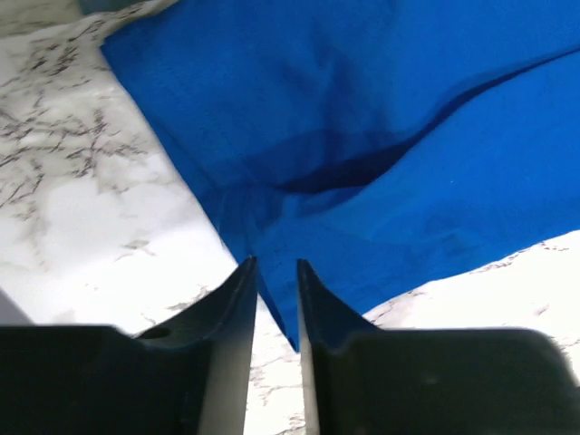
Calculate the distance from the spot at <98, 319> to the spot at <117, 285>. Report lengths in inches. about 1.2 inches
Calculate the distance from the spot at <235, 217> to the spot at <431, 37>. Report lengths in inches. about 5.2 inches
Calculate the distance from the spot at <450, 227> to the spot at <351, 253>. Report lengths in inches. about 2.5 inches
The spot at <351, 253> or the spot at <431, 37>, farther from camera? the spot at <351, 253>
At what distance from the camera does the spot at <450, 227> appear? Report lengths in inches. about 8.6 inches
